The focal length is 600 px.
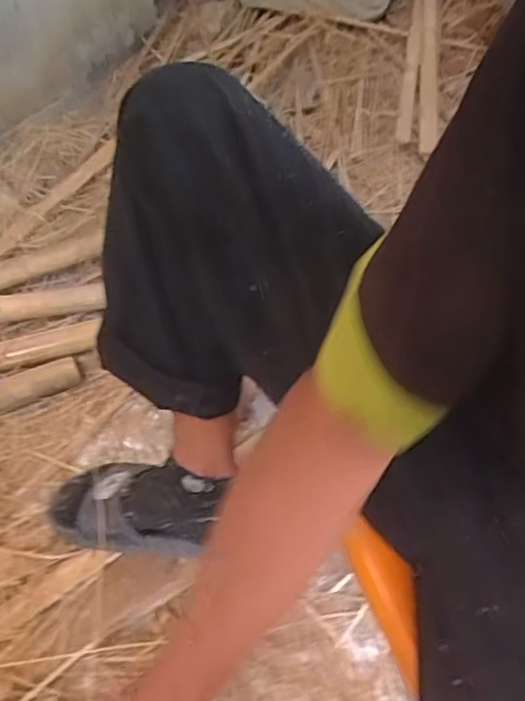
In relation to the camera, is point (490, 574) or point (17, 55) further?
point (17, 55)

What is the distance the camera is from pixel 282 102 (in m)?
1.141

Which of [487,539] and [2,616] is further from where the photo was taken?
[2,616]

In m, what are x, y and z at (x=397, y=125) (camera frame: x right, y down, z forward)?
(0.253, -0.422, 1.092)

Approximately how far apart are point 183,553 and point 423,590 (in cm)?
35.1

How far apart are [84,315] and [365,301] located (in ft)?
2.236

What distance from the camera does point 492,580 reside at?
1.249 feet

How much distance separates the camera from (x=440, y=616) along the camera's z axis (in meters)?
0.382

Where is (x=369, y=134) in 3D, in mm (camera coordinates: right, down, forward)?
(198, -401, 1083)

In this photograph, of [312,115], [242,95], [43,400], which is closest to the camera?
[242,95]

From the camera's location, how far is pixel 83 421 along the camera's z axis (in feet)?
2.721

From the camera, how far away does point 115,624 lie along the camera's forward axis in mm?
650

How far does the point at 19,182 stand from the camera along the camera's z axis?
1.013 m

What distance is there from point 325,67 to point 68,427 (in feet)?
2.883

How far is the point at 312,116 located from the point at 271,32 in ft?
0.864

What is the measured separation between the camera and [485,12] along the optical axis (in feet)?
4.052

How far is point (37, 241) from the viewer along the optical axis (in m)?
0.968

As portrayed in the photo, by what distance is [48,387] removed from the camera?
0.824 meters

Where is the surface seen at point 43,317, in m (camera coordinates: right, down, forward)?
(-0.320, -0.050, 0.887)

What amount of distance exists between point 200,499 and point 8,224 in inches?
25.00

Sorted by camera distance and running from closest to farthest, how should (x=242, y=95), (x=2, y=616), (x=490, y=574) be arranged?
1. (x=490, y=574)
2. (x=242, y=95)
3. (x=2, y=616)

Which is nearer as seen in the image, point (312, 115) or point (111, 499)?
point (111, 499)

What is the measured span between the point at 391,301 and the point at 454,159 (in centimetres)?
7.1
